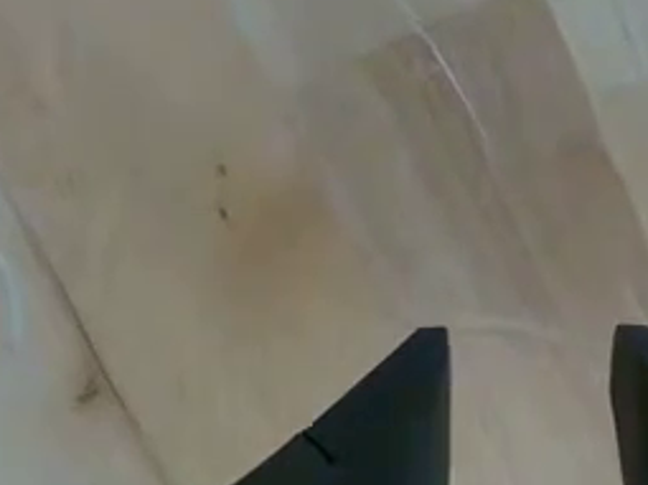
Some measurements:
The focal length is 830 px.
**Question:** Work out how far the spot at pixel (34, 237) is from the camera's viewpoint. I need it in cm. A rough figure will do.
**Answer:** 13

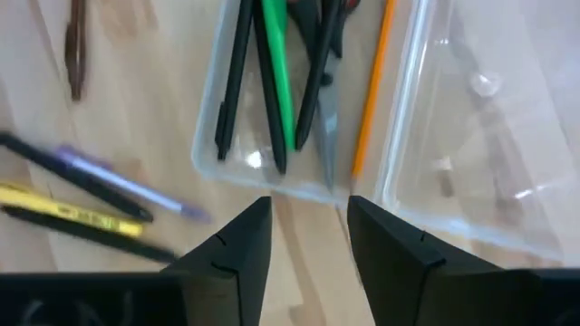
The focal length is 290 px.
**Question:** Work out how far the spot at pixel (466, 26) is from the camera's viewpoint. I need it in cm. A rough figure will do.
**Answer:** 22

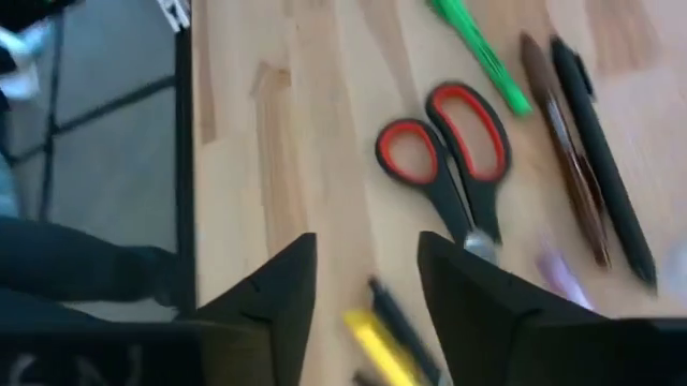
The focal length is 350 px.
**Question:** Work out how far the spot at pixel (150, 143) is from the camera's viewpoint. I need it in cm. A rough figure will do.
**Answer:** 111

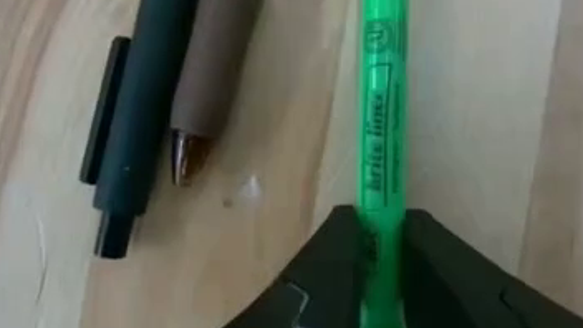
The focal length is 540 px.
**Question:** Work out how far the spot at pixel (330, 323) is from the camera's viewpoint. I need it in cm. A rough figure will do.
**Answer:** 6

